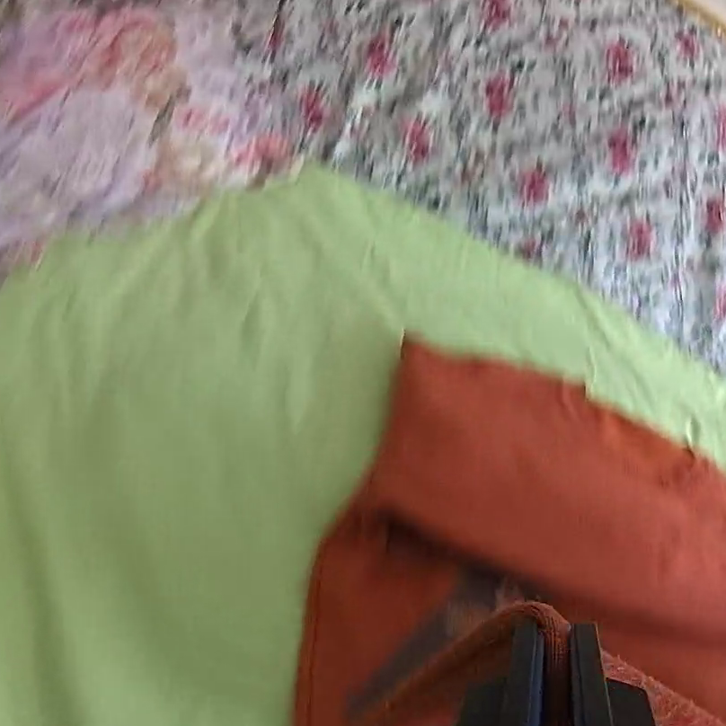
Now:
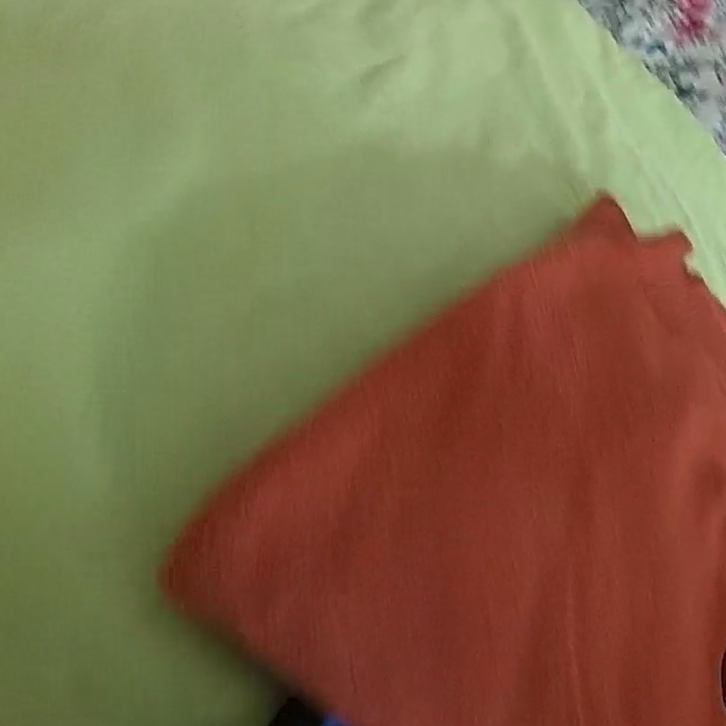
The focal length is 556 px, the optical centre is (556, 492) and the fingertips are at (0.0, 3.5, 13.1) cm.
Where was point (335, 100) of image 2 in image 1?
[242, 362]
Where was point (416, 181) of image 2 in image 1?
[310, 402]
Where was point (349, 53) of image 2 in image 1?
[225, 319]
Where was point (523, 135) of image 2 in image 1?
[347, 317]
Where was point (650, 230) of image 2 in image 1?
[446, 333]
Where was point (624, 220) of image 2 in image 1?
[429, 347]
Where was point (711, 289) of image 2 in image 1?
[498, 352]
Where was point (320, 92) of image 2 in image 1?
[231, 361]
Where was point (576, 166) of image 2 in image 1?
[384, 317]
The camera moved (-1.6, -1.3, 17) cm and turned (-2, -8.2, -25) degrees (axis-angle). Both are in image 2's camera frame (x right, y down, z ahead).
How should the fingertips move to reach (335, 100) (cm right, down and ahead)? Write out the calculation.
Match in image 1: (242, 362)
Lens distortion: too large to triangulate
Depth ≈ 16.7 cm
Right of the camera ≈ -8.8 cm
Down from the camera ≈ -15.6 cm
From the fingertips = (right, down, depth) - fingertips = (-8.8, -15.6, 16.7) - (0.0, 3.5, 13.1) = (-8.8, -19.1, 3.6) cm
If I closed now, would that point be between the fingertips? no
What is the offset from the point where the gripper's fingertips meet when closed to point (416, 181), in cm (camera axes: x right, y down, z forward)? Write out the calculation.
Match in image 1: (310, 402)
Lens distortion: too large to triangulate
Depth ≈ 18.2 cm
Right of the camera ≈ -5.3 cm
Down from the camera ≈ -11.8 cm
From the fingertips = (right, down, depth) - fingertips = (-5.3, -11.8, 18.2) - (0.0, 3.5, 13.1) = (-5.3, -15.3, 5.1) cm
If I closed now, would that point be between the fingertips? no
